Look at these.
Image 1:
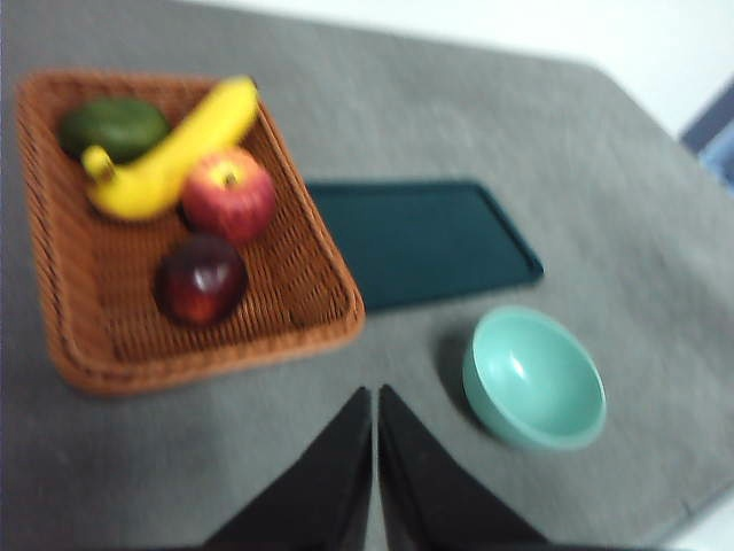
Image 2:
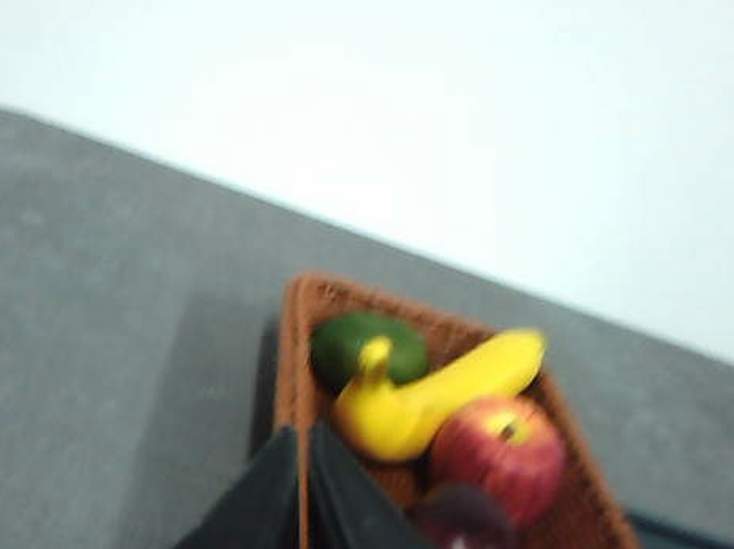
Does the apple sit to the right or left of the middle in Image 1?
left
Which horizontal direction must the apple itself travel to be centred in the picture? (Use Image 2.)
left
